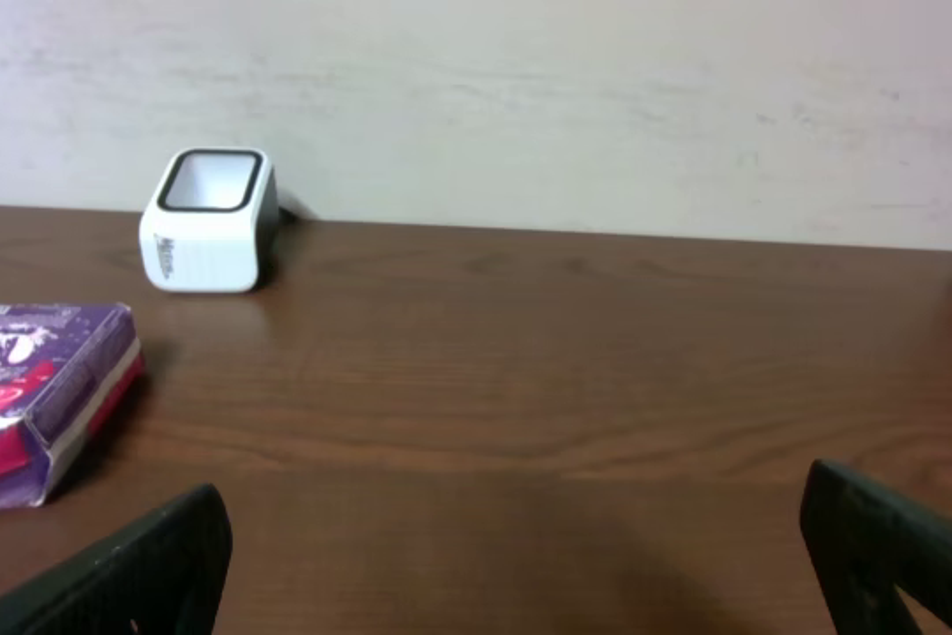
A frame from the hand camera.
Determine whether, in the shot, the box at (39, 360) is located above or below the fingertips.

Above.

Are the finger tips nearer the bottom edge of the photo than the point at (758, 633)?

No.

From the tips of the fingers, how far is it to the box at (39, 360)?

Roughly 30.6 cm.

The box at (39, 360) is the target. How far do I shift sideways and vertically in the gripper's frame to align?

23.6 cm to the left and 7.0 cm down.

